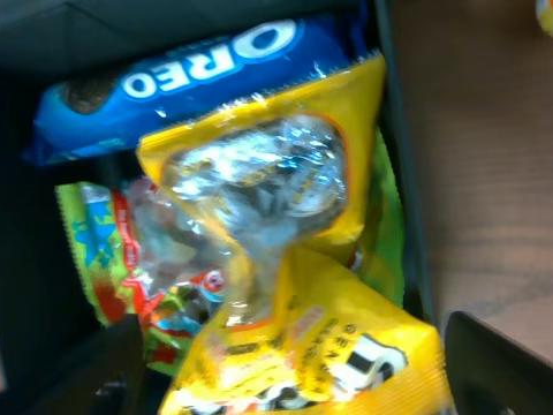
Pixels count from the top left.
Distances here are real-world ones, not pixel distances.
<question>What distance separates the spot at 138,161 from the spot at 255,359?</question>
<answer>13.7 centimeters.</answer>
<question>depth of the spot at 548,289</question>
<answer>17.3 centimeters.</answer>
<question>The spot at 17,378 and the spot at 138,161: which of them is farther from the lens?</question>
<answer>The spot at 138,161.</answer>
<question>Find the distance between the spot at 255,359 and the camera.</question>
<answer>13.6 centimeters.</answer>
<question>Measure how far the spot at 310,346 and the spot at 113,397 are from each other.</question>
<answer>7.1 centimeters.</answer>
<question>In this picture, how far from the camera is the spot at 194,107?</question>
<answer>17.6 centimeters.</answer>
